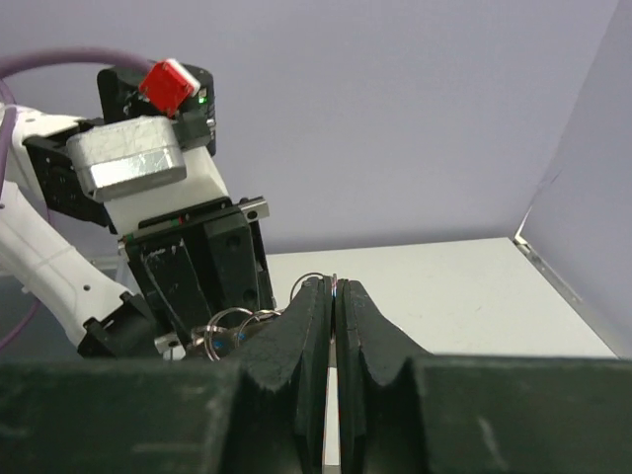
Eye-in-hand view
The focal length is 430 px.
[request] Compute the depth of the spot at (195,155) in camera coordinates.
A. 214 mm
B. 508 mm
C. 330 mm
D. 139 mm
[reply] A
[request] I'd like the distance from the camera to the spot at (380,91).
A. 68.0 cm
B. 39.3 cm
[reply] A
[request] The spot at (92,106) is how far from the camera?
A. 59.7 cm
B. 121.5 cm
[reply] A
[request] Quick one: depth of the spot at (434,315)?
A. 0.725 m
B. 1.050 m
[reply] A
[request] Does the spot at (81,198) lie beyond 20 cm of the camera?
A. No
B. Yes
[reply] B
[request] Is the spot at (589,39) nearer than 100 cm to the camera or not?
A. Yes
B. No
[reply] A
